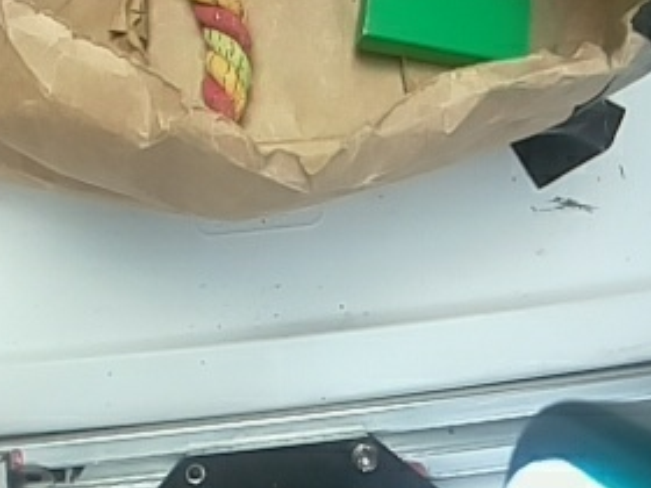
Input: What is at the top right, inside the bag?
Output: A green box-shaped object
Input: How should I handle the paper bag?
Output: Gently, so the paper doesn't tear
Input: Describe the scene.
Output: An open brown paper bag with a crumpled rim sits on a white surface, holding a colorful twisted item and a bright green object. A piece of black material lies by the bag on the right, and small dark specks dot the surface. A metal rail and a black plate with bolts run along the bottom.
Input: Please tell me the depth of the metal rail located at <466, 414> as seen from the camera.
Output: About 29.7 centimetres
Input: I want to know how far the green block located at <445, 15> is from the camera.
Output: About 28.6 centimetres
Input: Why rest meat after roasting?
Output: Resting lets the juices settle so less runs out when the meat is cut.
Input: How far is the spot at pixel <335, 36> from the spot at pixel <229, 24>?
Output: About 4.6 centimetres
